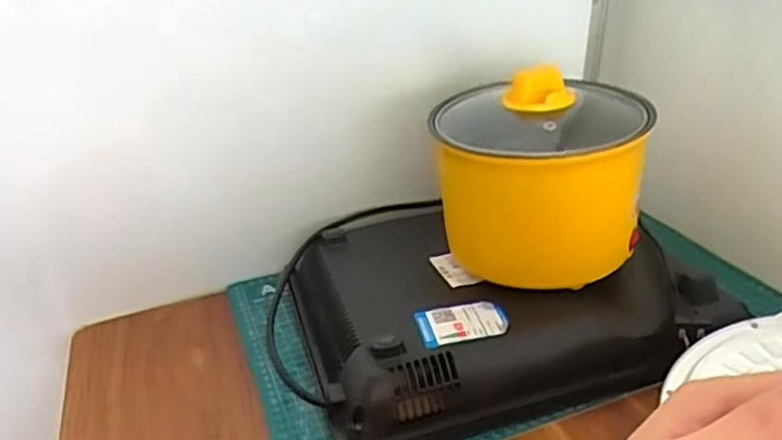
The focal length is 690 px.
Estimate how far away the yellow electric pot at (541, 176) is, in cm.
54.4
